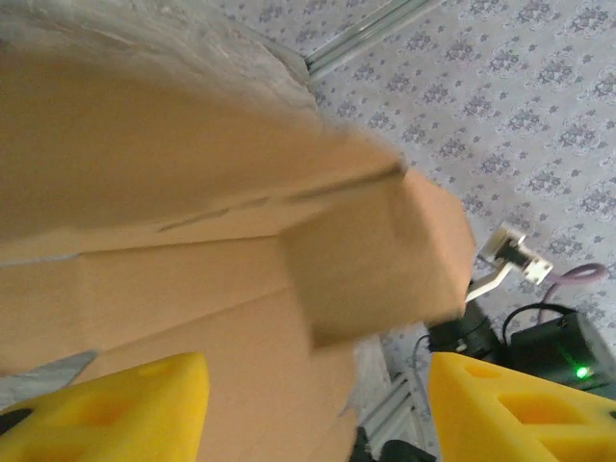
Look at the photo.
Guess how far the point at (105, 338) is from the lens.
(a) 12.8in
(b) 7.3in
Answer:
(b)
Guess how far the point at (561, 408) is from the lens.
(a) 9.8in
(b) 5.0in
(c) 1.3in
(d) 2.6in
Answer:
(d)
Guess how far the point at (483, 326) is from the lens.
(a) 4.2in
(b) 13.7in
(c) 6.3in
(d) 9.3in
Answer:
(b)
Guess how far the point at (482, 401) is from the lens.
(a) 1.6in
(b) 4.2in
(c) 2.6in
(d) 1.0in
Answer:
(c)
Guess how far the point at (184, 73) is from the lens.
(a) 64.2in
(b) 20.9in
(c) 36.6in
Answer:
(b)
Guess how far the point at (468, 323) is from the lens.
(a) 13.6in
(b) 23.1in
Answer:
(a)
